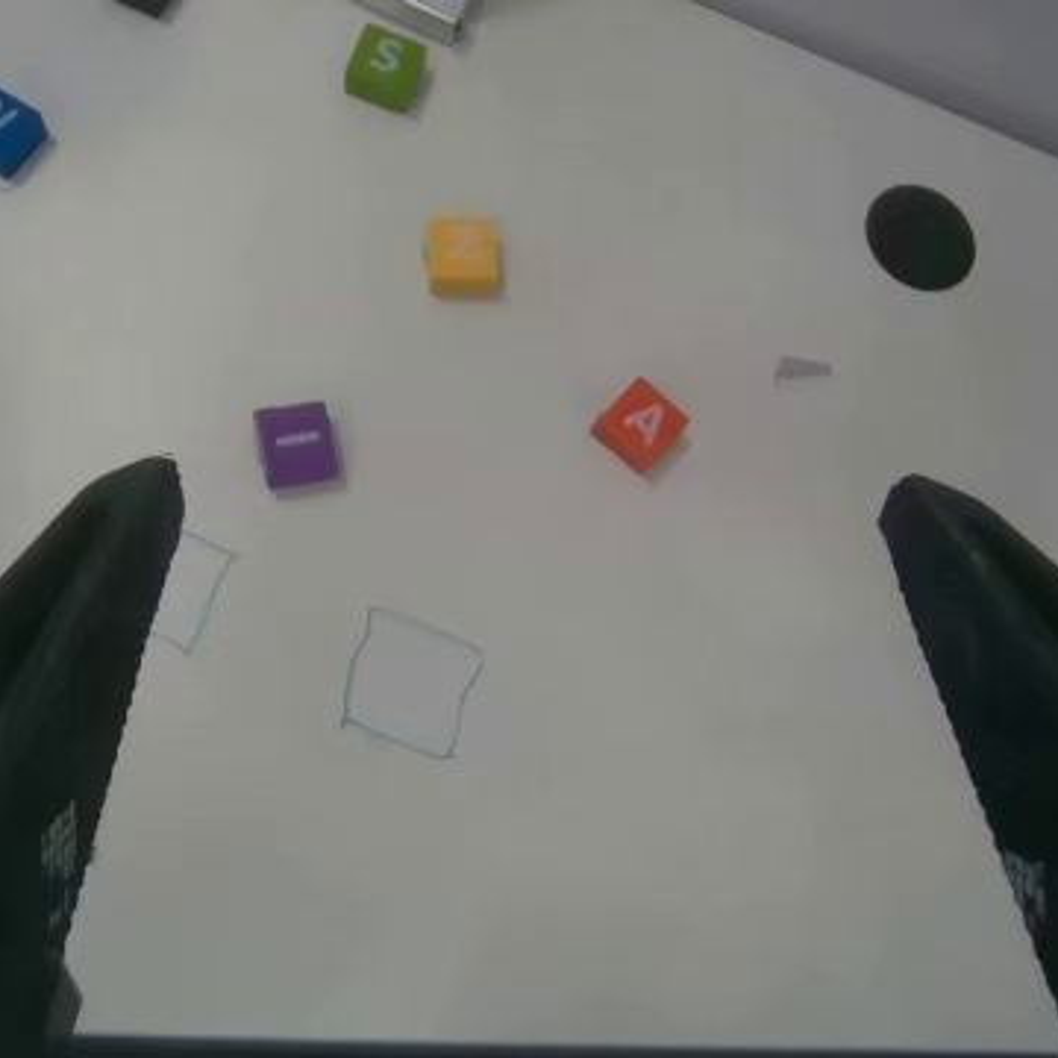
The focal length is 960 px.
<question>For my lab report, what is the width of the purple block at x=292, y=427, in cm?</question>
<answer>3.0</answer>
